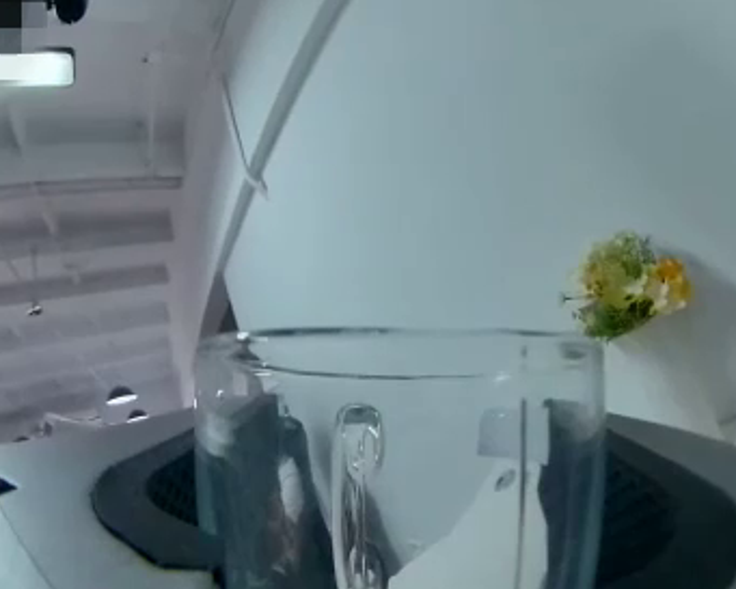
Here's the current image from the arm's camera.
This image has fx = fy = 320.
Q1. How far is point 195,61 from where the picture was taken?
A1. 1.68m.

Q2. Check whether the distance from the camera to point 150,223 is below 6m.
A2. Yes.

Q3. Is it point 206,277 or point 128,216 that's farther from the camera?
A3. Point 128,216.

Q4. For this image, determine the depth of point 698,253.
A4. 0.32m.

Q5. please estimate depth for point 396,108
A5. 0.71m.

